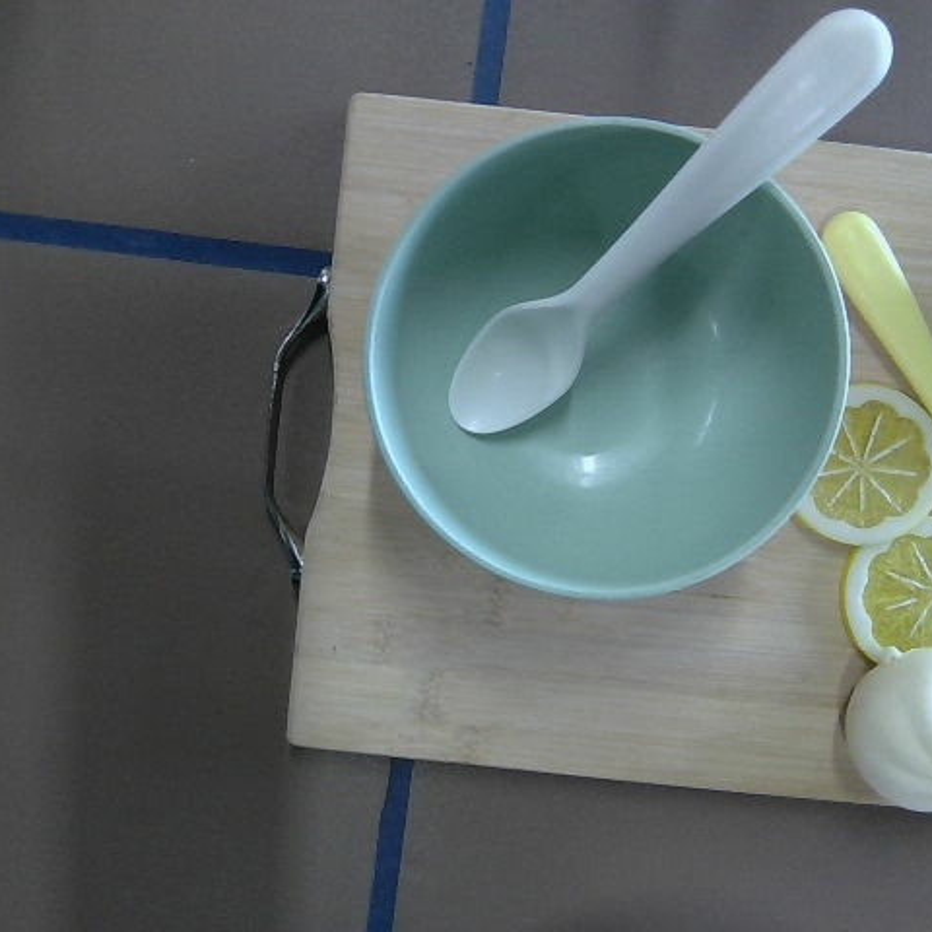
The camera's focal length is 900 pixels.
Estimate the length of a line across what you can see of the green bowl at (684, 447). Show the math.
Actual span ≈ 13.4 cm
Opposite edges: (407, 232), (807, 490)
Span in pixels = √((807 − 407)² + (490 − 232)²) = 476 px
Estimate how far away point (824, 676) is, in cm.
33.2
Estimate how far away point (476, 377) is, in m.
0.294
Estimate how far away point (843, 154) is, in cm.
32.3
